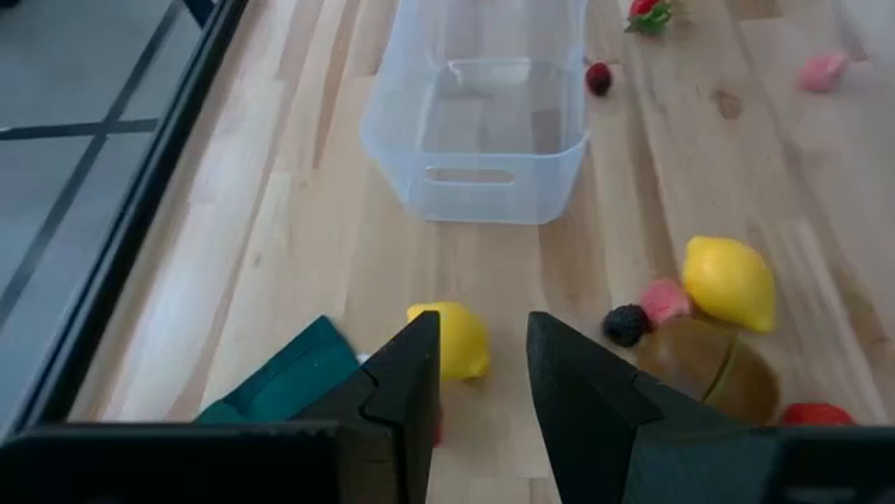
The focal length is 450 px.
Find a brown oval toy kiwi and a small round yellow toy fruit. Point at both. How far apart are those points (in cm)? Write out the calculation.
Brown oval toy kiwi: at (694, 354), depth ≈ 22.8 cm
Small round yellow toy fruit: at (729, 277), depth ≈ 25.2 cm
Gap across the image ≈ 5.0 cm
Depth gap = 25.2 - 22.8 = 2.4 cm
Total distance = √(gap across the image² + depth gap²) = √(5.0² + 2.4²) = 5.5 cm
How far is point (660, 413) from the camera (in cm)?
6.1
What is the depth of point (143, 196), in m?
0.377
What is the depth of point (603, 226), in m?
0.318
